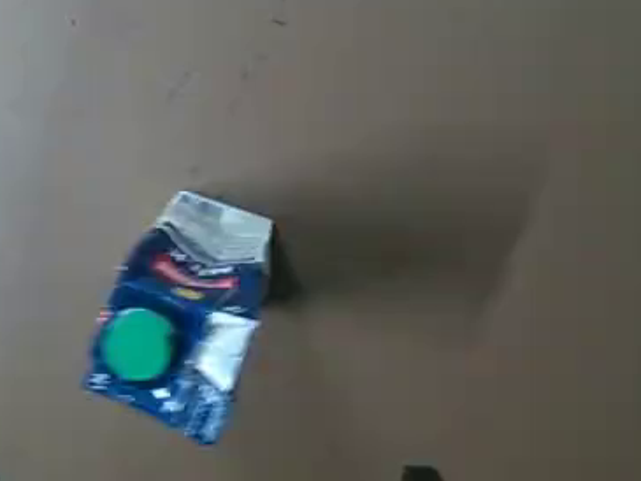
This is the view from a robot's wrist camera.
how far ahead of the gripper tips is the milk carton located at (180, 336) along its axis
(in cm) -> 16.2cm
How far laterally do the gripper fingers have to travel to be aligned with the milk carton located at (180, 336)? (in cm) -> Left: 2.1cm
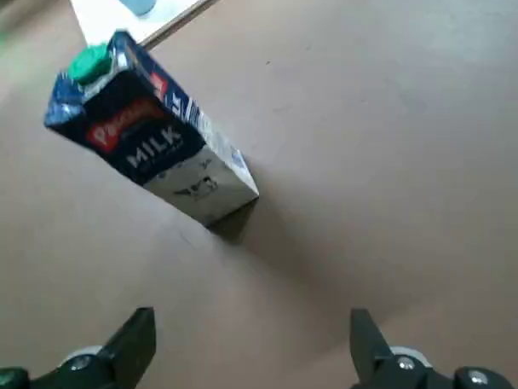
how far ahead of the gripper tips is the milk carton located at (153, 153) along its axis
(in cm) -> 11.0cm
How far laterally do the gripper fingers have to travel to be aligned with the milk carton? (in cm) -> Left: 8.5cm
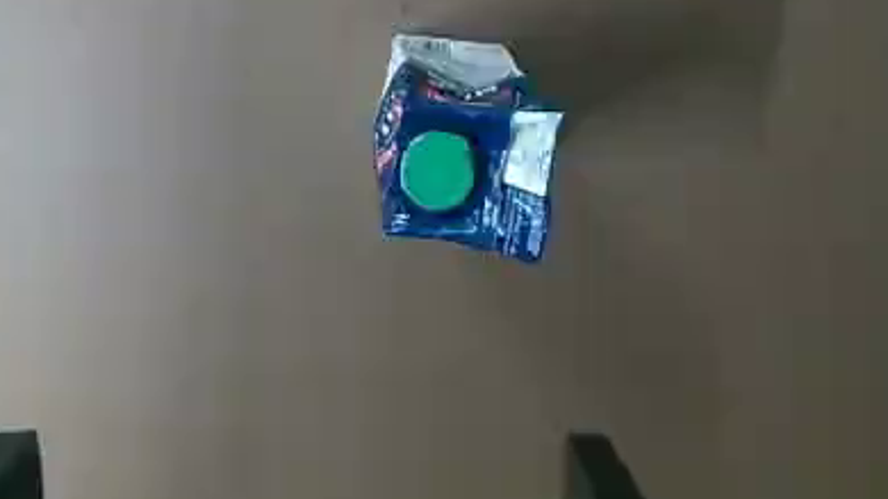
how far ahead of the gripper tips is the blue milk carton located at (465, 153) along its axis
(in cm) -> 22.9cm
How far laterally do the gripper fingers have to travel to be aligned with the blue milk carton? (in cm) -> Right: 5.4cm
